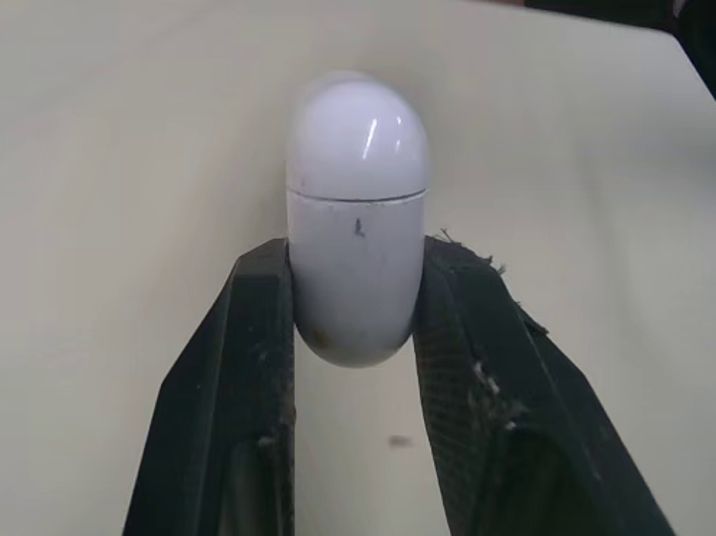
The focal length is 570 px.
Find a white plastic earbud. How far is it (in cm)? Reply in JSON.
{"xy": [357, 163], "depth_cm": 7.4}
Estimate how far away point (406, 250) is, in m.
0.08
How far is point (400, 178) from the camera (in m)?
0.08
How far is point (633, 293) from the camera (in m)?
0.22
